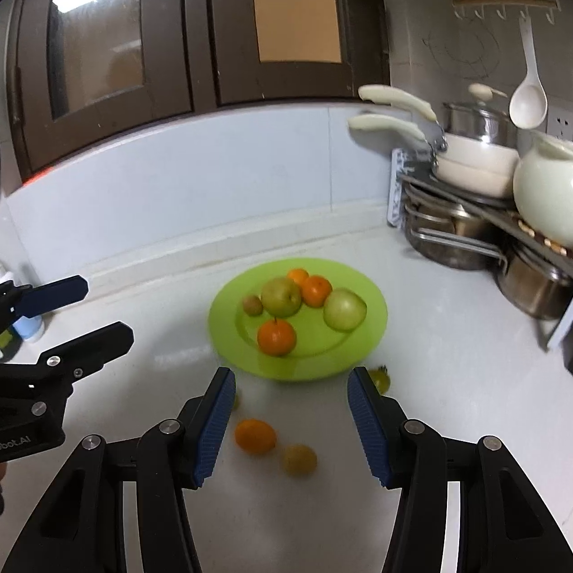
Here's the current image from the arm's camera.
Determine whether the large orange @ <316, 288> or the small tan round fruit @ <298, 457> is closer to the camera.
The small tan round fruit.
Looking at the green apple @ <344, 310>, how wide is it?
47 mm.
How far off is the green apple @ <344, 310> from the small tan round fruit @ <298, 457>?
163 mm.
